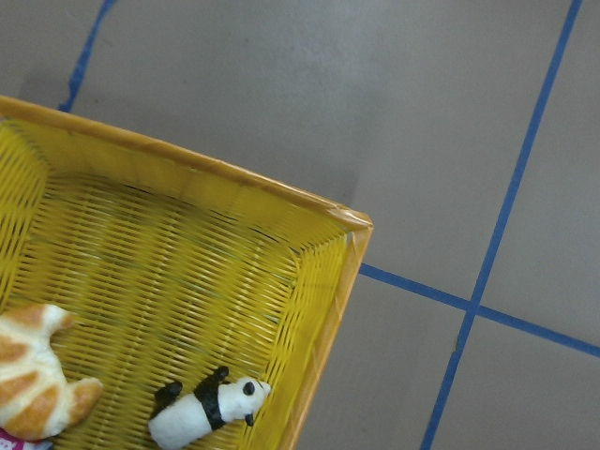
1. If I'm looking through this camera, how far away is pixel x=70, y=52?
~35.9 cm
2. Which is nearer to the camera, would you say: pixel x=527, y=136 or pixel x=23, y=89?
pixel x=23, y=89
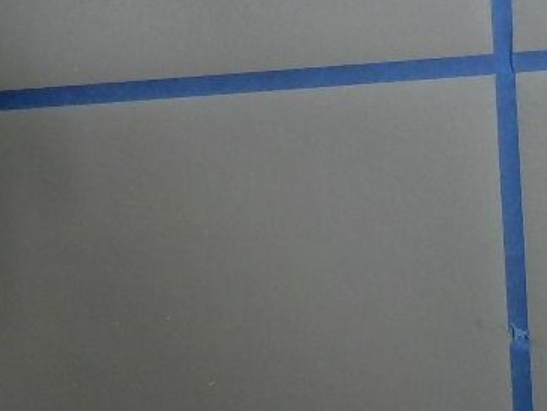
3. If I'm looking through this camera, how far away is pixel x=312, y=146?
~34.4 cm
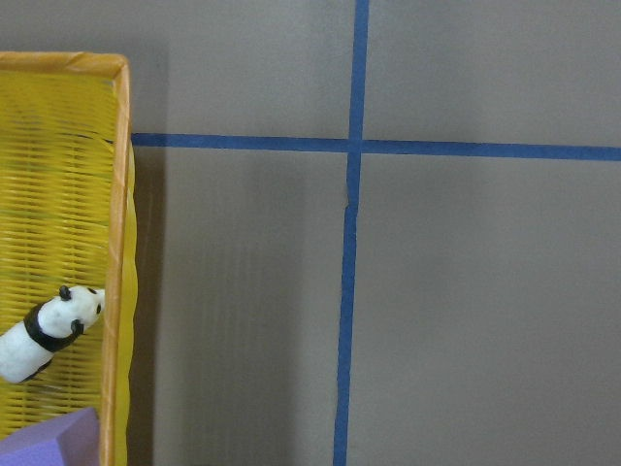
4. If I'm looking through this camera, how far away is pixel x=121, y=452?
~30.6 cm
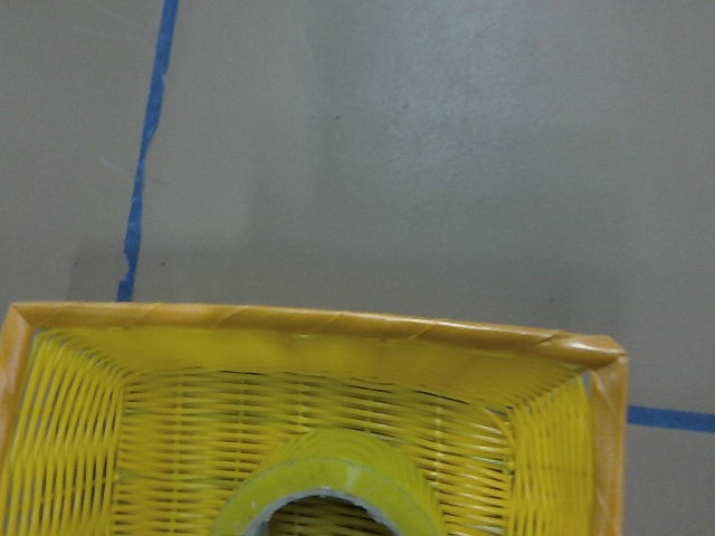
5. If I'm looking through this camera, how far away is pixel x=32, y=166?
~32.9 cm
